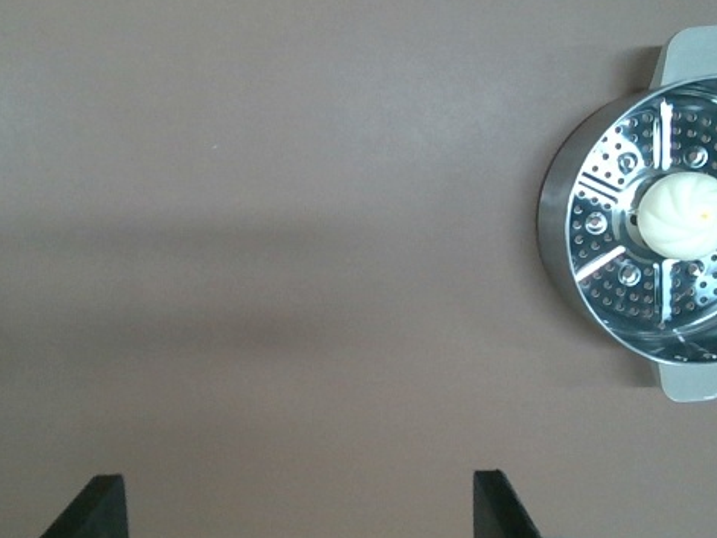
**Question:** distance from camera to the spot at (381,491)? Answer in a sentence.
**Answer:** Measured from the camera, the spot at (381,491) is 0.605 m away.

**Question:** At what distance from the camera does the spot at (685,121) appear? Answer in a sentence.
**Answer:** In this image, the depth of the spot at (685,121) is roughly 0.536 m.

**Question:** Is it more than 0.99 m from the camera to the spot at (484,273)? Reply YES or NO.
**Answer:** NO

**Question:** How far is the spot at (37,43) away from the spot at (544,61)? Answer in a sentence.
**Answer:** The vector from the spot at (37,43) to the spot at (544,61) has a length of 0.460 m.

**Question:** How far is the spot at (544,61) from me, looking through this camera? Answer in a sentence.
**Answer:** The spot at (544,61) appears at a camera distance of 0.529 m.

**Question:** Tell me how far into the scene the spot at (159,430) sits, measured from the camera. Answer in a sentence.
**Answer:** From the lens, the spot at (159,430) is about 0.593 m away.

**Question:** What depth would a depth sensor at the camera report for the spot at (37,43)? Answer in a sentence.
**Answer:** The depth of the spot at (37,43) is 0.525 m.

